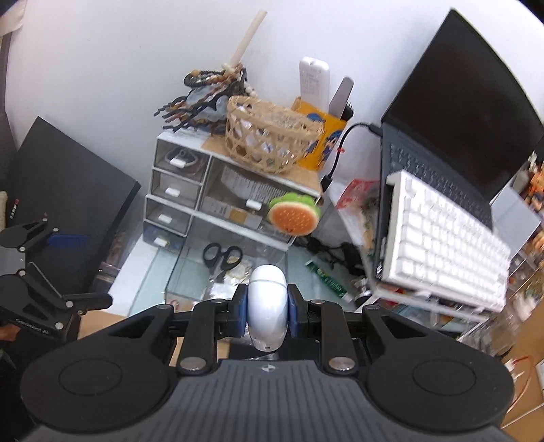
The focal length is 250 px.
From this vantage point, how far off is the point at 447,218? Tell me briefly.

Around 280 mm.

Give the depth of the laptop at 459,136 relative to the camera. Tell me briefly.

Roughly 323 mm from the viewpoint.

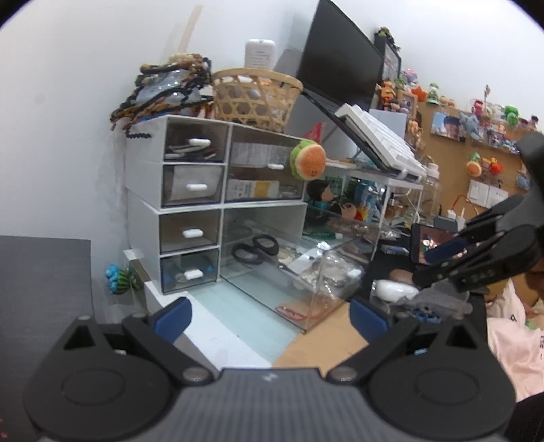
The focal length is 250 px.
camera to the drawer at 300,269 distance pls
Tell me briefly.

That's 302 mm.

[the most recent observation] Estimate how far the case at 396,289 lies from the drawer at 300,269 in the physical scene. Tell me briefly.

It comes to 124 mm.

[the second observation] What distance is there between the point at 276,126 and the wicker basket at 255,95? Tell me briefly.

That's roughly 50 mm.

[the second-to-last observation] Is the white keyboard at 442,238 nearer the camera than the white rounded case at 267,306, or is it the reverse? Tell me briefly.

The white rounded case is the nearer one.

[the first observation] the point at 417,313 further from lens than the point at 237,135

yep

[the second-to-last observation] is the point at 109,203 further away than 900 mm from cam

nope

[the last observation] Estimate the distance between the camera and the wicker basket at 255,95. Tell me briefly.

248 mm from the camera.

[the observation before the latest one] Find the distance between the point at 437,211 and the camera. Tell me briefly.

The depth is 276 mm.

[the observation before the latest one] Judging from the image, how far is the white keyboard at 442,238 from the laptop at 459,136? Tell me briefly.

Somewhere around 209 mm.

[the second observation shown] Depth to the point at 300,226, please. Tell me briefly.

I'd estimate 380 mm.

